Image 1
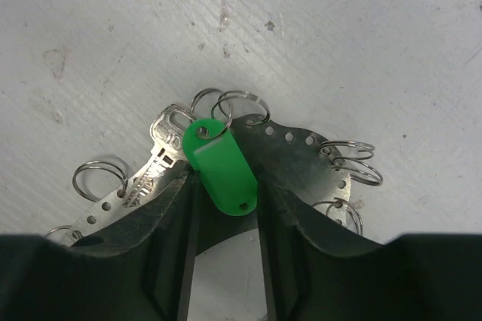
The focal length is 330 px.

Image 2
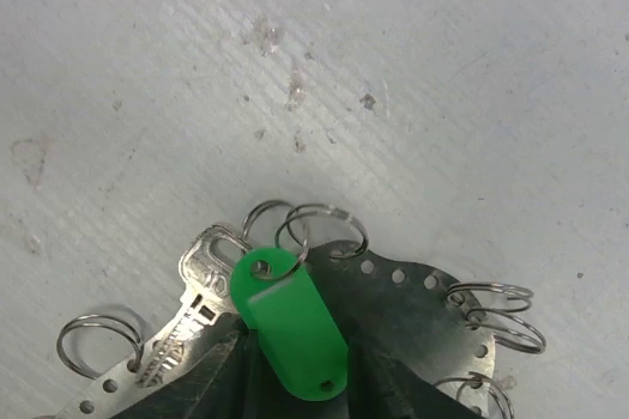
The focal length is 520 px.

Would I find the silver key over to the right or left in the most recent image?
left
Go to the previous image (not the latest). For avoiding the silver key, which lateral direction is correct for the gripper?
right
